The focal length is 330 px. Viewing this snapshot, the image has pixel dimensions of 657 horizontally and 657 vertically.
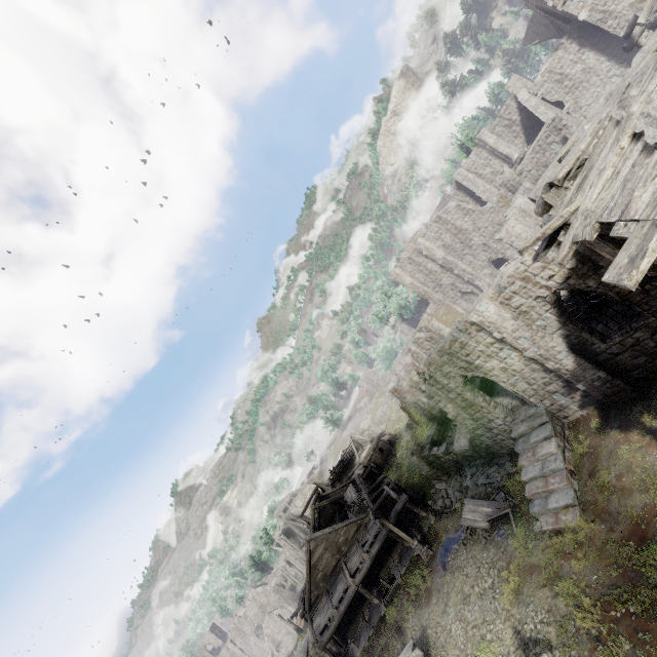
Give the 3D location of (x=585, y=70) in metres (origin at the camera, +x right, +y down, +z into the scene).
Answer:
(20.95, -21.04, 26.77)

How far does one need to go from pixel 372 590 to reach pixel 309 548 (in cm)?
554

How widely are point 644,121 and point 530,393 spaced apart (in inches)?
604

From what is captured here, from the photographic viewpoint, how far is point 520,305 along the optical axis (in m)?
14.7

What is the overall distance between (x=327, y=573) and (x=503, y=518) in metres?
15.3

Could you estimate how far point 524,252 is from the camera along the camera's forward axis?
634cm

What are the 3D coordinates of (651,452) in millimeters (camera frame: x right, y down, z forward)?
(12385, 4745, 12602)

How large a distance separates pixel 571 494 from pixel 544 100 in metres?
32.7

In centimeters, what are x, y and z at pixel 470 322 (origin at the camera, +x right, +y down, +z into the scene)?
(711, -28, 1642)

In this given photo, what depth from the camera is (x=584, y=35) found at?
25844 mm

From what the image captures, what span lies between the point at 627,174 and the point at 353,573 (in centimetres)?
2943

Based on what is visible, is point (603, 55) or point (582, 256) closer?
point (582, 256)

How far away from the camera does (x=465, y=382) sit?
18.9m

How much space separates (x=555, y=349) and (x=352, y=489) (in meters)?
26.1

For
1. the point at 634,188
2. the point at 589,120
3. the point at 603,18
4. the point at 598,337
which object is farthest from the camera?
the point at 603,18

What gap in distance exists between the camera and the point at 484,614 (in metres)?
15.0

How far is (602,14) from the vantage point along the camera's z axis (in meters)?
24.1

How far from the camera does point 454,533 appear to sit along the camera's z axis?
2092 centimetres

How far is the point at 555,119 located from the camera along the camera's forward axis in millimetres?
25312

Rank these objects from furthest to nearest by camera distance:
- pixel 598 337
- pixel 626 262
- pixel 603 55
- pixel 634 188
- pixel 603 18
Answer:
1. pixel 603 55
2. pixel 603 18
3. pixel 598 337
4. pixel 634 188
5. pixel 626 262

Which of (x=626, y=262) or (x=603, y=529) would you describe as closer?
(x=626, y=262)

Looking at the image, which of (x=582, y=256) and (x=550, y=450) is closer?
(x=582, y=256)

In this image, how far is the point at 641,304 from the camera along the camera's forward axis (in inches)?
489
